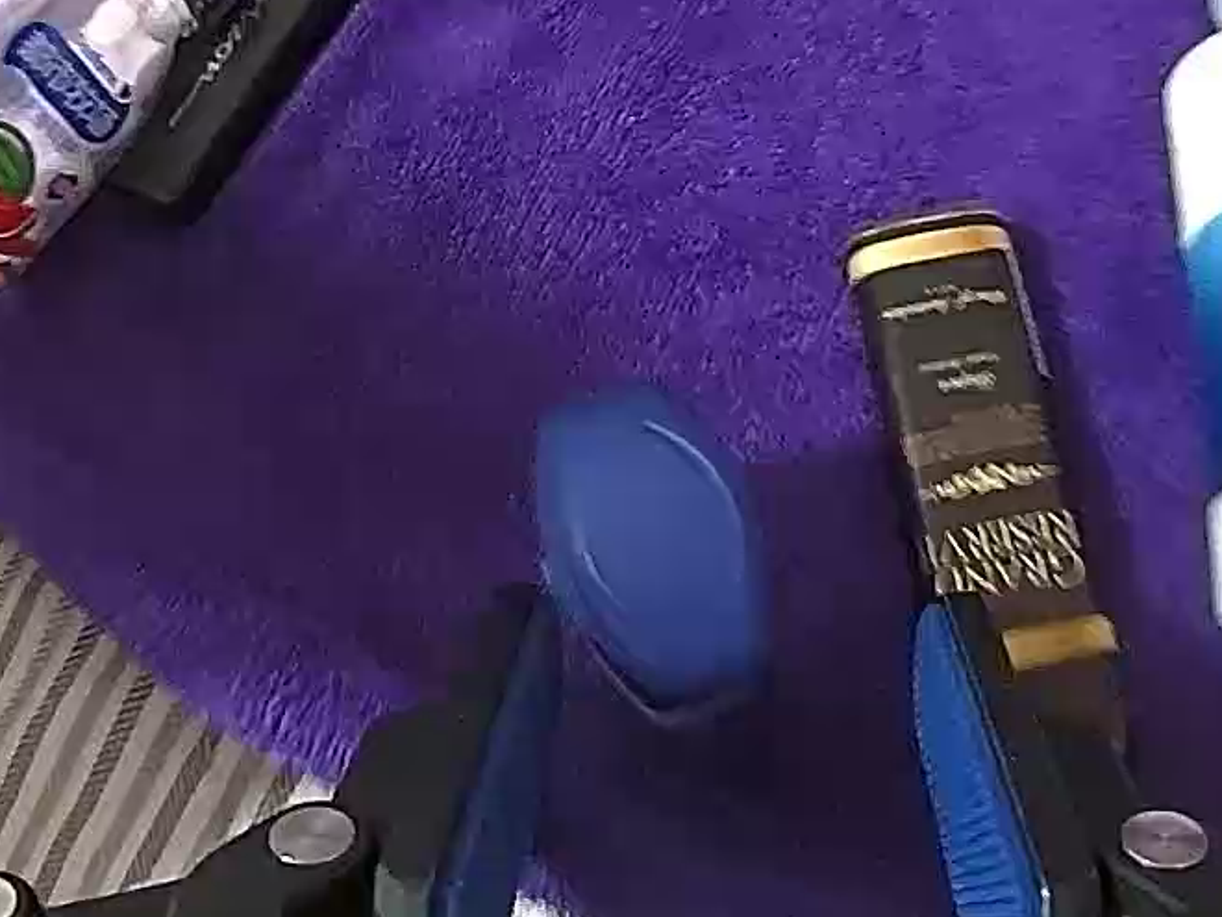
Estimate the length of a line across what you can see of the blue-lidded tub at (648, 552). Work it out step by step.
True size ≈ 3.7 cm
Edges: (607, 395), (692, 717)
Apparent size = √((692 - 607)² + (717 - 395)²) = 333 px
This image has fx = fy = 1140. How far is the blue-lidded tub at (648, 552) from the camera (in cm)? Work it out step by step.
Depth = focal length · true size / apparent size = 1140 · 3.7 / 333 = 12.7 cm
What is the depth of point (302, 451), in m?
0.167
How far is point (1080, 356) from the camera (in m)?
0.154
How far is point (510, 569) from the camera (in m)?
0.154
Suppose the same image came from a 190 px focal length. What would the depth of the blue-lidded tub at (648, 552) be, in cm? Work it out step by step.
Depth = focal length · true size / apparent size = 190 · 3.7 / 333 = 2.1 cm
